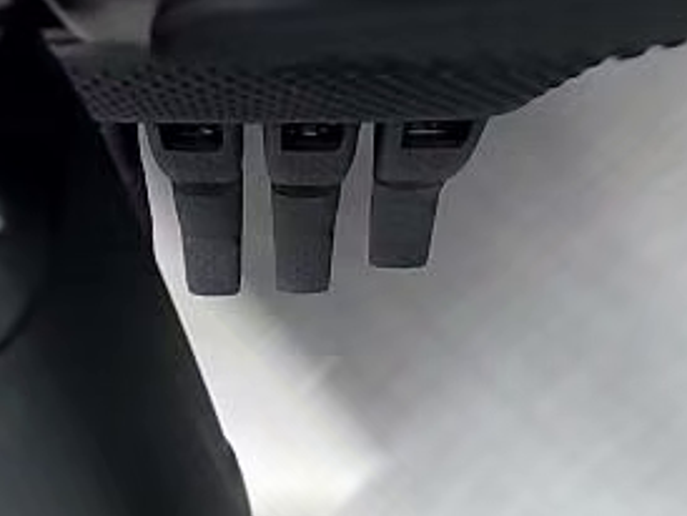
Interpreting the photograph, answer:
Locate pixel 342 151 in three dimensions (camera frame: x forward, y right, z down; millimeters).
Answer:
(124, -1, -17)

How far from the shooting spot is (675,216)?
62.8 centimetres

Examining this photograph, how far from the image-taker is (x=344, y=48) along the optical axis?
0.213 feet

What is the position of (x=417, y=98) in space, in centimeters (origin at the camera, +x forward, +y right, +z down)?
(7.8, 0.7, -1.6)

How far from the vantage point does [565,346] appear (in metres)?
0.64

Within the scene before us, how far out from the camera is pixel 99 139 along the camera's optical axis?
0.198ft

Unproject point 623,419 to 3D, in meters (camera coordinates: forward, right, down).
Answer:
(0.604, 0.214, 0.126)

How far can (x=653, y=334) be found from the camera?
2.006 feet

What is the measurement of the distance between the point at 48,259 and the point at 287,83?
33mm

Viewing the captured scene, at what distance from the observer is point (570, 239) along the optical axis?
0.66 meters

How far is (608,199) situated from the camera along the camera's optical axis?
2.157 ft

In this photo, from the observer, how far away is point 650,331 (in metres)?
0.61

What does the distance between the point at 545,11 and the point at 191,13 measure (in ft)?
0.09

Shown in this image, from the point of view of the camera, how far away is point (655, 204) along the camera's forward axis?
63.8cm
